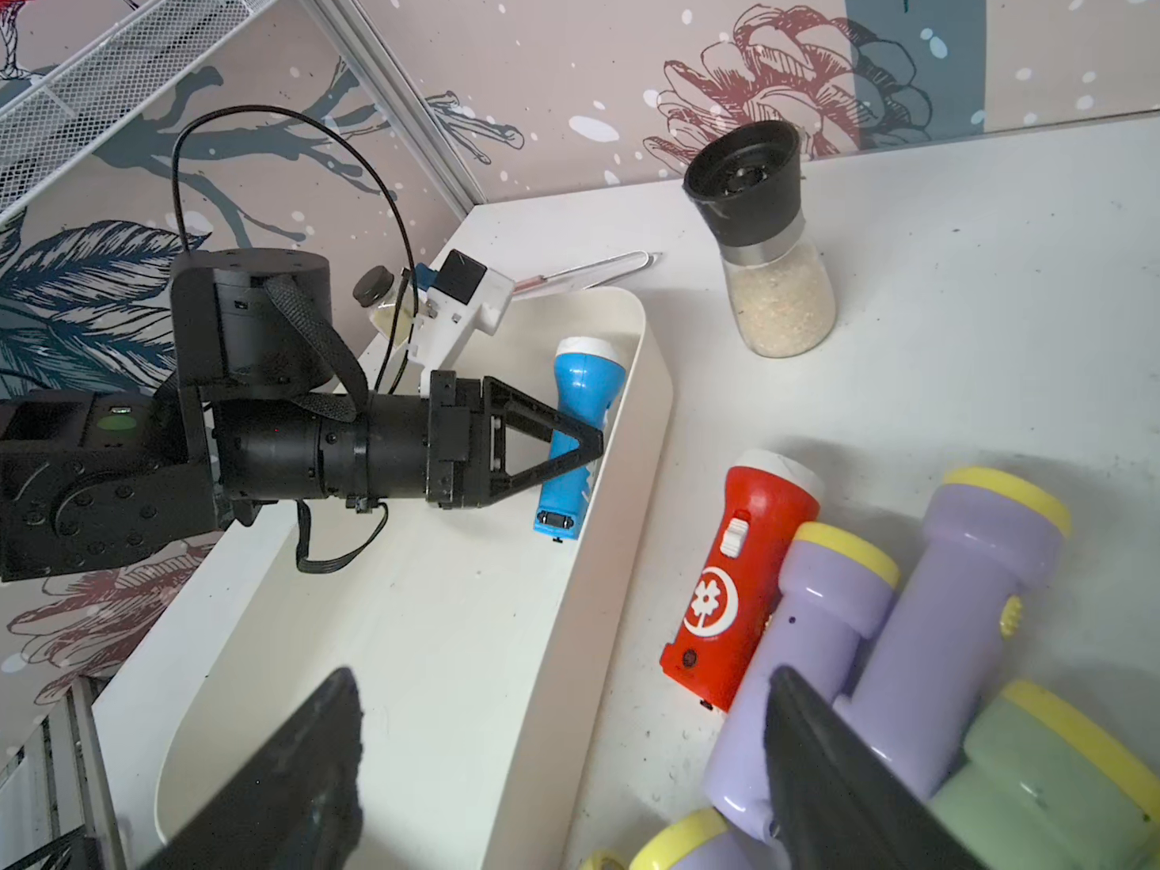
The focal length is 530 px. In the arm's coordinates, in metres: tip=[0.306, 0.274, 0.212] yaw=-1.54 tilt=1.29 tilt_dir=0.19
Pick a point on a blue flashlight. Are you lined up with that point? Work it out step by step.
Blue flashlight: at (585, 380)
Going straight down, the gripper lands at: (787, 850)
Offset right in the picture ≈ -0.048 m
Offset up in the picture ≈ 0.206 m
Picture right, in the arm's axes = (cos(yaw), sin(yaw)) = (cos(-1.54), sin(-1.54)) = (0.031, -1.000)
Picture up, in the arm's axes = (-sin(yaw), cos(yaw)) = (1.000, 0.031)
Move = offset right * picture right + offset up * picture up = -0.048 * (0.031, -1.000) + 0.206 * (1.000, 0.031) = (0.205, 0.054) m
New position = tip + move = (0.306, 0.274) + (0.205, 0.054) = (0.511, 0.328) m
Distance to move = sqrt(0.205^2 + 0.054^2) = 0.212 m
Lined up (within 0.02 m)? 0.212 >= 0.02, so no
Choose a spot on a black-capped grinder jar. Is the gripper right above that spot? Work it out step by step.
Black-capped grinder jar: at (770, 265)
Going straight down, the gripper lands at: (787, 850)
Offset right in the picture ≈ 0.072 m (as if seen from straight overhead; perspective puts the point's pixel left of the landing spot)
Offset up in the picture ≈ 0.242 m
Picture right, in the arm's axes = (cos(yaw), sin(yaw)) = (cos(-1.54), sin(-1.54)) = (0.031, -1.000)
Picture up, in the arm's axes = (-sin(yaw), cos(yaw)) = (1.000, 0.031)
Move = offset right * picture right + offset up * picture up = 0.072 * (0.031, -1.000) + 0.242 * (1.000, 0.031) = (0.244, -0.064) m
New position = tip + move = (0.306, 0.274) + (0.244, -0.064) = (0.550, 0.210) m
Distance to move = sqrt(0.244^2 + (-0.064)^2) = 0.252 m
Lined up (within 0.02 m)? 0.252 >= 0.02, so no
